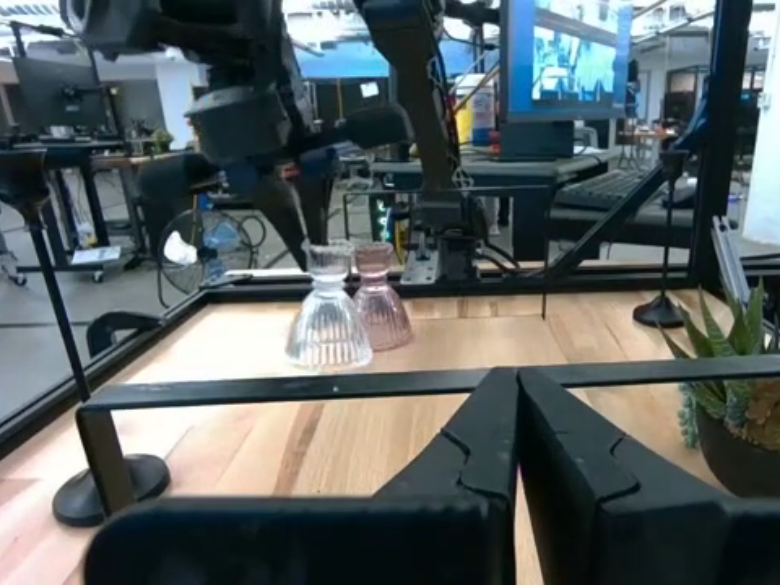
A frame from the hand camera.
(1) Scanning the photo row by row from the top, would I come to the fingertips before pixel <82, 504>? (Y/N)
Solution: Y
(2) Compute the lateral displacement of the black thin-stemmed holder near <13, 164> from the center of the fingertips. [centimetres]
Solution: Left by 26.3 cm
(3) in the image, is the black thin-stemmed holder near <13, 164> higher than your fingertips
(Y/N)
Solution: Y
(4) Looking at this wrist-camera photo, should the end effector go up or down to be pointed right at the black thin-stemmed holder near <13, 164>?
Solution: Up
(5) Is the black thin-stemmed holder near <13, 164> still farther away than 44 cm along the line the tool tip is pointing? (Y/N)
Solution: N
